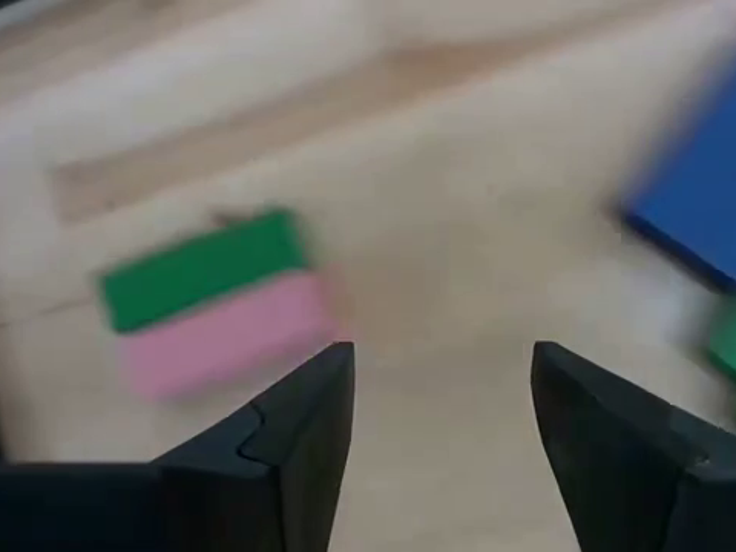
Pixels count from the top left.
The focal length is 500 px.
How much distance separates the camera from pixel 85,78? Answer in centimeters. 21.4 centimeters
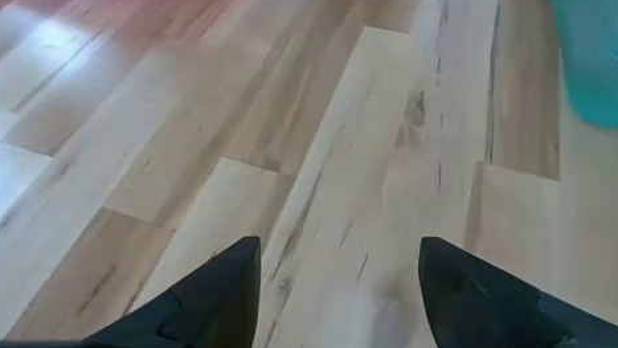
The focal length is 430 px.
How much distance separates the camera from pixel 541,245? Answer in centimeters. 20.5 centimeters
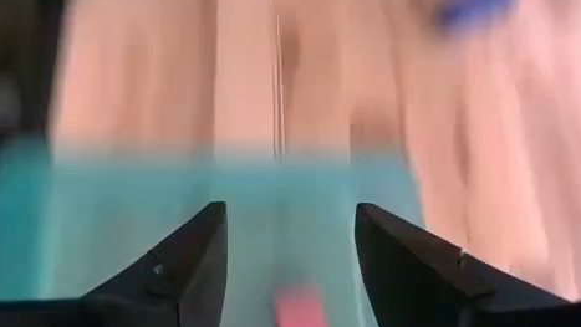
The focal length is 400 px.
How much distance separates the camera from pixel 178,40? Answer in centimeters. 26.0 centimeters
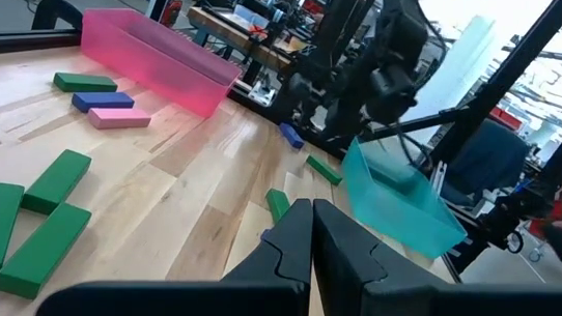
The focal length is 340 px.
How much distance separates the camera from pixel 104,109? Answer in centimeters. 42.0 centimeters
